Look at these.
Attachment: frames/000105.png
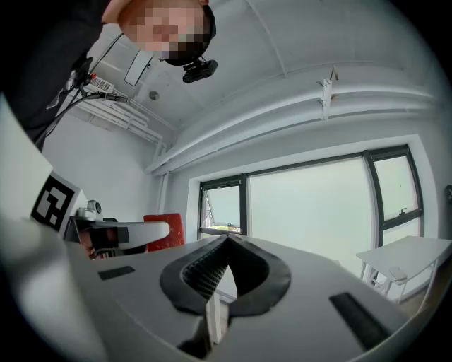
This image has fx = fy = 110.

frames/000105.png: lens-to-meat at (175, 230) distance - 0.15 m
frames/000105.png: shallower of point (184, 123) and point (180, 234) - point (180, 234)
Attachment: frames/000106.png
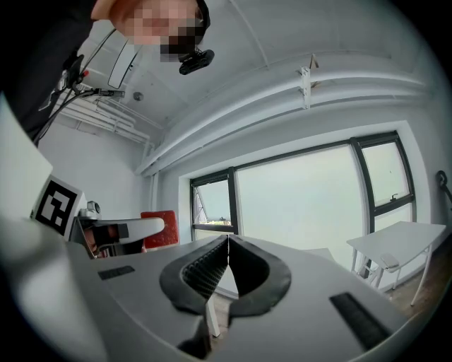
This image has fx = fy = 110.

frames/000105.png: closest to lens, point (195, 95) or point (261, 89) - point (261, 89)
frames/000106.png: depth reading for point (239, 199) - 1.48 m
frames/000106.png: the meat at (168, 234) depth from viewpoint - 0.15 m
